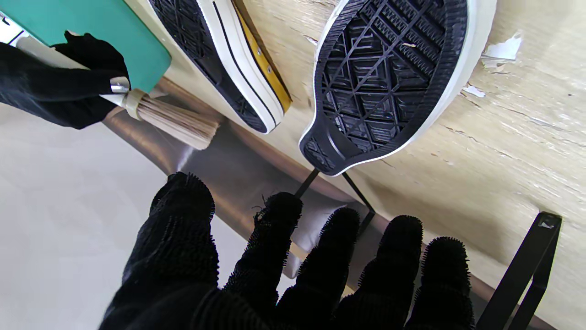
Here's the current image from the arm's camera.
How far is pixel (90,189) from where the picture was taken? Report lengths in cm. Format: JSON

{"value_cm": 65}

Roughly how far is pixel (351,55) from pixel (561,150) in the actual scene? Report lengths in cm. Format: JSON

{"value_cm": 15}

Find the depth of pixel (41,97). Report lengths in cm. Format: JSON

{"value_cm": 20}

Is pixel (561,150) at a shallower depth than pixel (569,105)? Format: JSON

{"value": false}

What's the distance from my viewpoint to pixel (351,55)? Report lengths in cm. Format: JSON

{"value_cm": 14}

Pixel (444,38) is how far from the camera? Report lengths in cm. Format: JSON

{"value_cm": 11}

Between pixel (90,189) and pixel (569,105), what's the distance? Report lengths in cm. Format: JSON

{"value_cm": 85}

Compute the depth of pixel (40,164) in camera coordinates. Report lengths in cm. Format: JSON

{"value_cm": 65}

